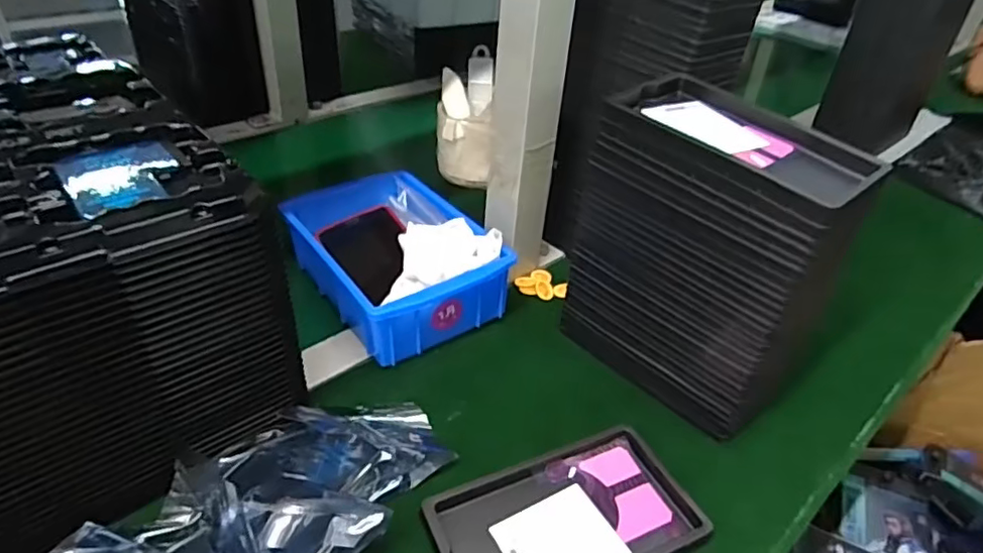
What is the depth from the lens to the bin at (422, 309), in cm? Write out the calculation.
Edge pixels: (344, 323), (510, 248)
Actual size across the view: about 16.8 cm
Size in the image = sqrt((510 - 344)^2 + (323 - 248)^2) = 182 px
Focal length: about 600 px
Depth = focal length * actual size / size in the image = 600 * 16.8 / 182 = 55.4 cm
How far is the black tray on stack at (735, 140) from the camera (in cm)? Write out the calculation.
Edge pixels: (635, 87), (866, 188)
Actual size across the view: about 16.5 cm
Size in the image = sqrt((866 - 635)^2 + (188 - 87)^2) = 252 px
Depth = focal length * actual size / size in the image = 600 * 16.5 / 252 = 39.3 cm
